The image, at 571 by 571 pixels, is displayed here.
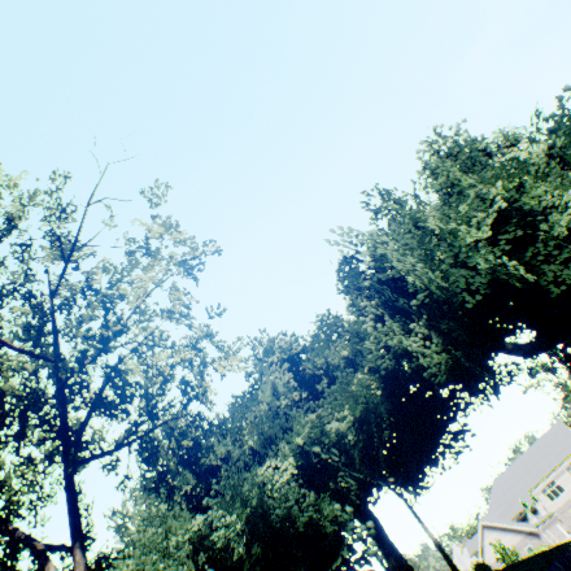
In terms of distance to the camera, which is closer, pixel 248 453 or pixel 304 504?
pixel 304 504

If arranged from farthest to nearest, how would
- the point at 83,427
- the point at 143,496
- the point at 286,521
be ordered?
the point at 143,496, the point at 286,521, the point at 83,427

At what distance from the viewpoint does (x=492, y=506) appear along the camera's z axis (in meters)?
74.5

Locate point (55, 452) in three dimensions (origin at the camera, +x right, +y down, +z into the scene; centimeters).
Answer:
(-944, 682, 1635)

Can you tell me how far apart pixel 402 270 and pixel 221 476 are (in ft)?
85.1

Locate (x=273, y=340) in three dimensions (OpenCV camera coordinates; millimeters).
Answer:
(-1711, 6584, 50615)

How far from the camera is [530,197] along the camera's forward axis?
24.2 metres

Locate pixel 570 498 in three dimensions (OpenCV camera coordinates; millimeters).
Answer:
(40423, 30537, 66897)

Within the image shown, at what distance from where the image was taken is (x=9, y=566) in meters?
14.8

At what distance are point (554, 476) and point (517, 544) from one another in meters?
12.9

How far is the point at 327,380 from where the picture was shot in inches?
1883

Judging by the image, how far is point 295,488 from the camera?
28.4 meters

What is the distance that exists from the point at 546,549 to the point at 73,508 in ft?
156

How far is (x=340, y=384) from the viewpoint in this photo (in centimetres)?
3794

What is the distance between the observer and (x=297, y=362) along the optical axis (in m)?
47.2

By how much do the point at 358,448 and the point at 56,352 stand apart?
35.8m

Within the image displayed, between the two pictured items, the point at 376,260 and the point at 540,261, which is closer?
the point at 540,261

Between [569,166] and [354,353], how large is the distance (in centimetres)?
2845

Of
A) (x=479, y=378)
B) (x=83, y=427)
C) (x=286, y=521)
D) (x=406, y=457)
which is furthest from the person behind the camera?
(x=406, y=457)

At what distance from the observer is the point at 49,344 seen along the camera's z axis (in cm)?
1469

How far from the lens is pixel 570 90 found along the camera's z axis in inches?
956

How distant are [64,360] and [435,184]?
106 ft

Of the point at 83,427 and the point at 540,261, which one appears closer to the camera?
the point at 83,427
